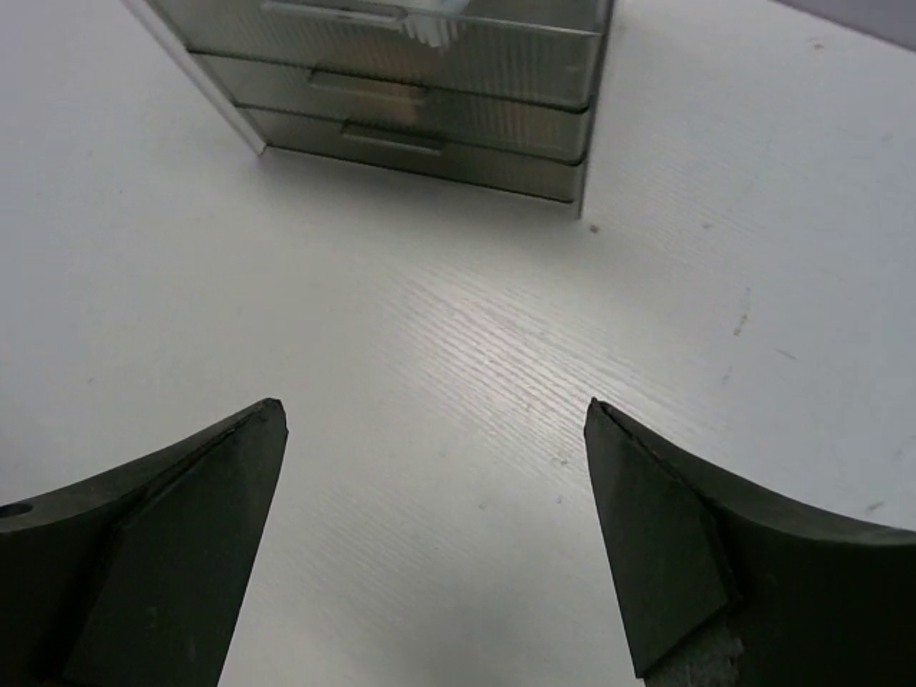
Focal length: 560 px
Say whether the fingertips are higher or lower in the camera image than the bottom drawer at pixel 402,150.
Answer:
lower
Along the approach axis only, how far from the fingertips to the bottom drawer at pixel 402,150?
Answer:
~26.1 centimeters
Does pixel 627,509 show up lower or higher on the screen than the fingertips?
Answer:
lower
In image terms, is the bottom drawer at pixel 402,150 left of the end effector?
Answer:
yes
